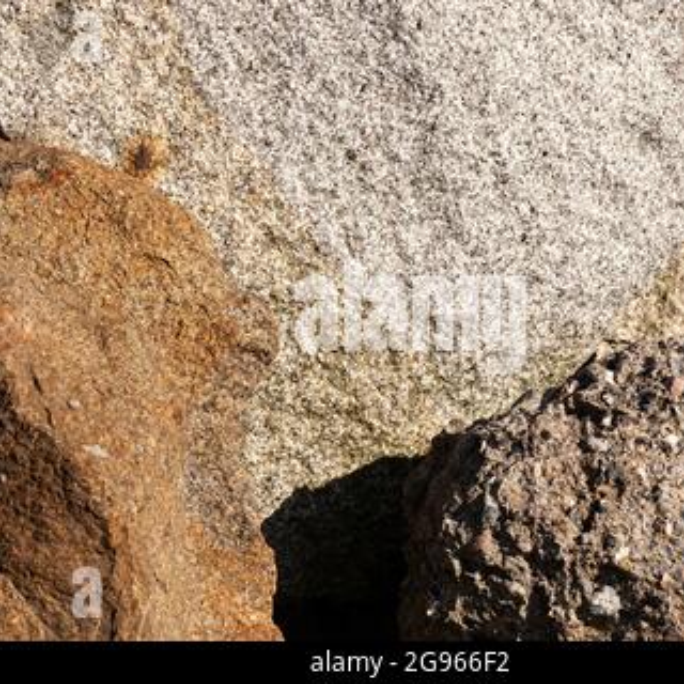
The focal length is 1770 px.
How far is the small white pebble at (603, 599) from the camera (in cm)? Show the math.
Edge pixels: (588, 604), (621, 604)
Real size ≈ 5.2 cm
Apparent size = 621 - 588 = 33 px
Distance = focal length * real size / apparent size = 1770 * 5.2 / 33 = 278.9 cm
